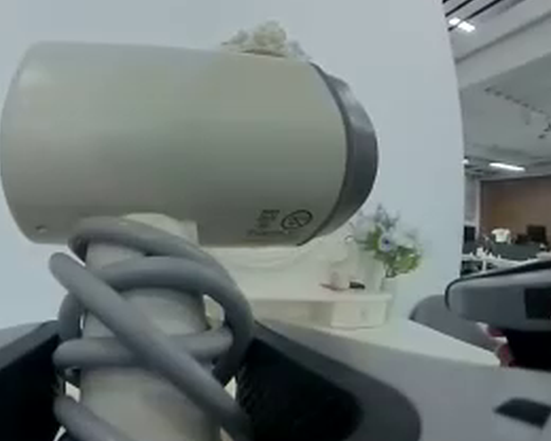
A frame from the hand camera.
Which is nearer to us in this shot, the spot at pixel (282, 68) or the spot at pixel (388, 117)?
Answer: That would be the spot at pixel (282, 68).
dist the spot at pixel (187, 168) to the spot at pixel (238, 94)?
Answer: Close to 28 mm.
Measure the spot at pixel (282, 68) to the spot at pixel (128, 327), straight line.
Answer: It's about 95 mm.
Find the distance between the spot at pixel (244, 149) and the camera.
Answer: It's 95 mm away.
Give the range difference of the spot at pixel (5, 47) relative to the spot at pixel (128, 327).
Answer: By about 538 mm.
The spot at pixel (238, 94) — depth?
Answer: 94 mm.
